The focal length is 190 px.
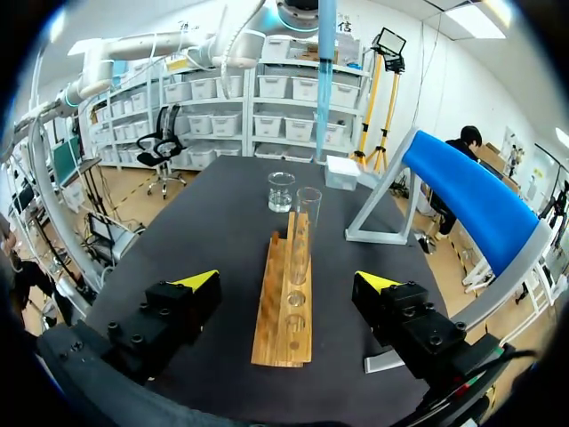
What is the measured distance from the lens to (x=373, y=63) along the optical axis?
4.037 ft

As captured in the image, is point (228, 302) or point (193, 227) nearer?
point (228, 302)

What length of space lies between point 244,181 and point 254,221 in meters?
0.21

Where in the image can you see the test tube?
(309,218)

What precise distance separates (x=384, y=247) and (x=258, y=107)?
2050 millimetres

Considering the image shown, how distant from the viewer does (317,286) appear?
0.995 feet

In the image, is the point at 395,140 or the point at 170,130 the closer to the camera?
the point at 170,130

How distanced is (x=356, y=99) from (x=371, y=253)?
1.79 meters

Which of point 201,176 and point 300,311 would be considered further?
point 201,176

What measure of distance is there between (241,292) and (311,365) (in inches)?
6.40

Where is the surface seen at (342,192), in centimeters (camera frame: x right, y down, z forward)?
(17.3, -4.8, 57.9)

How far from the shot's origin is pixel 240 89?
158.2cm

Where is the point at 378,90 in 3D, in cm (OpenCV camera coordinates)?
(108.5, -141.4, 174.9)

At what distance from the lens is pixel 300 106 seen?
6.325 ft

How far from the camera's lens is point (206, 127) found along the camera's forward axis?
179.5 centimetres

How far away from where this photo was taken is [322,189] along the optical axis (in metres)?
0.58

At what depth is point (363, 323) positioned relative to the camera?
242mm

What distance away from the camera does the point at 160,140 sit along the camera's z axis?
1.87 metres
